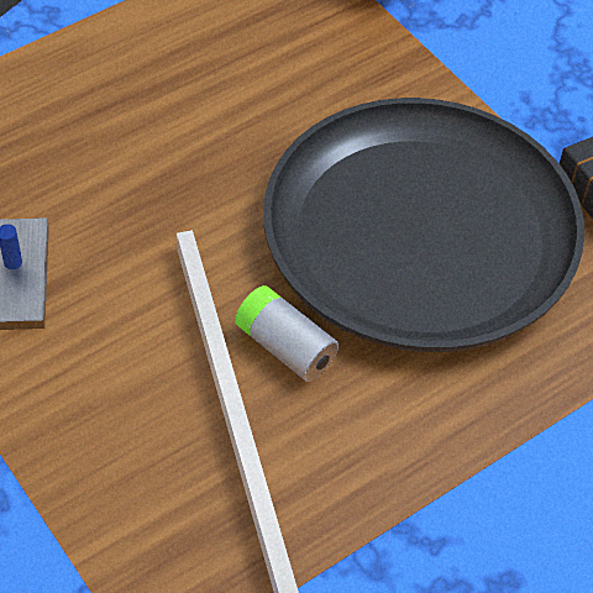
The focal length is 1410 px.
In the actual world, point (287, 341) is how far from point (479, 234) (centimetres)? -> Roughly 13.9 cm
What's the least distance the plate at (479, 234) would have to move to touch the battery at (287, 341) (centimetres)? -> Roughly 0.6 cm
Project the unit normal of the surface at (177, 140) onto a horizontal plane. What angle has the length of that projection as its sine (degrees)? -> Roughly 0 deg
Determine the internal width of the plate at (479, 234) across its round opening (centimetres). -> Roughly 16.6 cm
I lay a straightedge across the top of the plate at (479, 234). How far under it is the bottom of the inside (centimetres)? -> Roughly 1.6 cm
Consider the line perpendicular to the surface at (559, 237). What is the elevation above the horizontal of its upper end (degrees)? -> Roughly 59 deg
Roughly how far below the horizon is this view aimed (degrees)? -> Roughly 54 deg
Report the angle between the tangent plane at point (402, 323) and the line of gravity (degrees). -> Roughly 89 deg
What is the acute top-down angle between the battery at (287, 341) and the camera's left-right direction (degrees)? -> Roughly 43 deg
